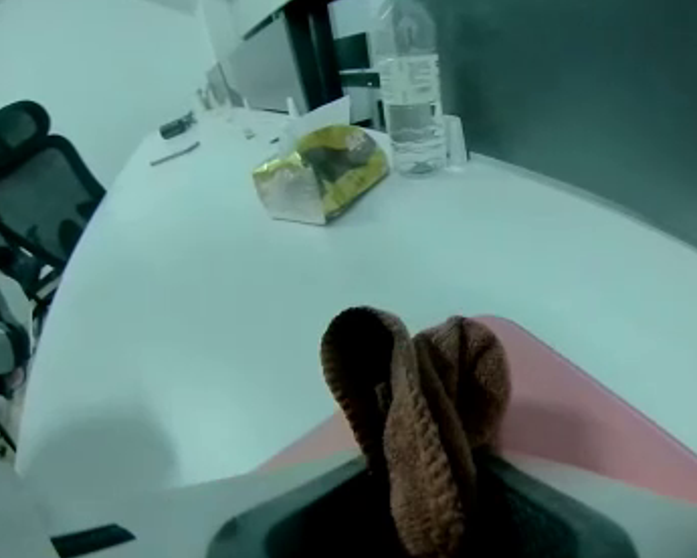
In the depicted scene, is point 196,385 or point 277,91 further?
point 277,91

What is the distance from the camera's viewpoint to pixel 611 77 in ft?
0.513

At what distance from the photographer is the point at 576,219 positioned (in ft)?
0.728

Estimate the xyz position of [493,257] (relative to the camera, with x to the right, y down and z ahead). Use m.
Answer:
(0.110, -0.017, 0.215)

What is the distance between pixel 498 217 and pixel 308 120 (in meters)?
0.222

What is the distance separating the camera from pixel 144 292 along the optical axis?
324 mm

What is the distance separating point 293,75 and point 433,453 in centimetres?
83.6

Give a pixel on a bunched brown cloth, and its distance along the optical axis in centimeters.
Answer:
(417, 415), 7.1 centimeters

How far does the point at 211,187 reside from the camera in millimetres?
526

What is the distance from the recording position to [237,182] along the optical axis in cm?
50.0

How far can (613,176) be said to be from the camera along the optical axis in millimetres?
197

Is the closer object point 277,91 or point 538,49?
point 538,49

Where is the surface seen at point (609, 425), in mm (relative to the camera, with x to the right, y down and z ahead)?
(123, 73, 104)

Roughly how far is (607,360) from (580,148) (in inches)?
7.90

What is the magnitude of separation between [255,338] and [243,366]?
0.024 m

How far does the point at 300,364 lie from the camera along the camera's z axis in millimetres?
194

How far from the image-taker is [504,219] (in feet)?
0.813

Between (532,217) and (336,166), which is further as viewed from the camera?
(336,166)
